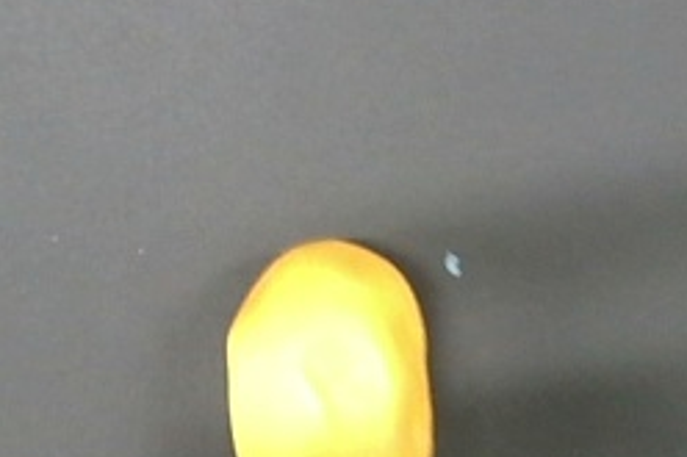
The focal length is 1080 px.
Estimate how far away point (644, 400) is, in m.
0.353
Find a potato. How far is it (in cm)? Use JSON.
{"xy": [328, 402], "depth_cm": 29.6}
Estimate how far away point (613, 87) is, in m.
0.337
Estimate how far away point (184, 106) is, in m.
0.335
